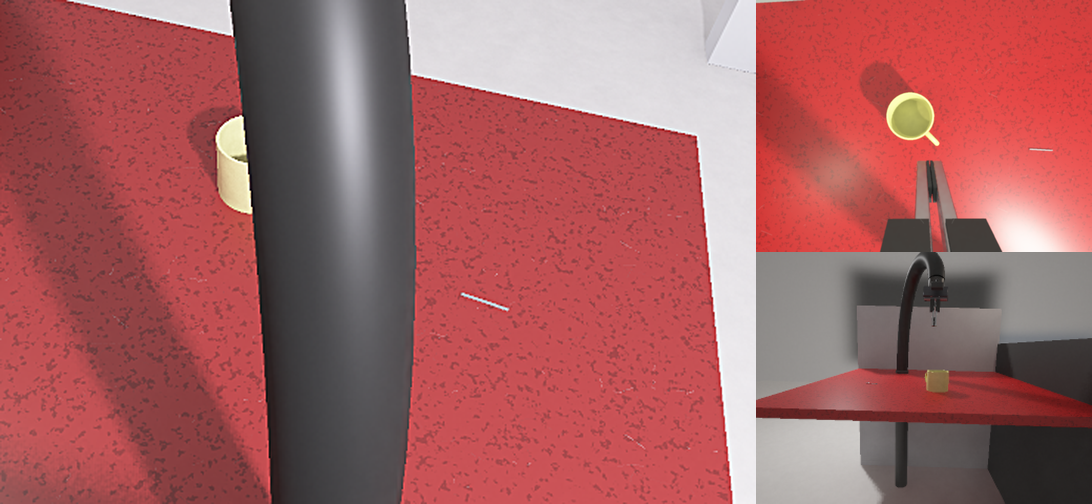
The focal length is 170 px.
(1) 100 centimetres — is the mug @ <911, 117> closer than that to the camera?
Solution: Yep
(2) Does the spot at <1042, 188> sit beyond the 25 centimetres mark from the camera?
Solution: Yep
(3) In this picture, how far from the camera is the spot at <989, 24> in cm?
Solution: 41.0 centimetres
(4) What's the distance to the spot at <793, 239> from the camera position in cm?
Solution: 39.2 centimetres
